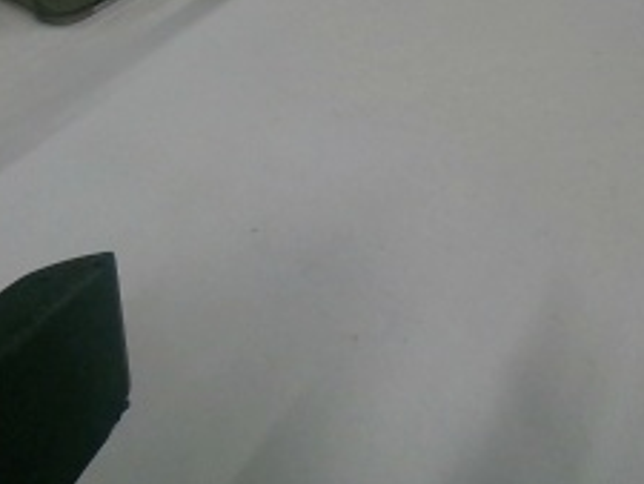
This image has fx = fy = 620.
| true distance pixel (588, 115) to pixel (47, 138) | 16.6 centimeters |
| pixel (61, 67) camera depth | 19.8 centimeters |
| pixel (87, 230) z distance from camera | 16.1 centimeters |
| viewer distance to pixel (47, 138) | 17.9 centimeters |
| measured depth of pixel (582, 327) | 14.9 centimeters |
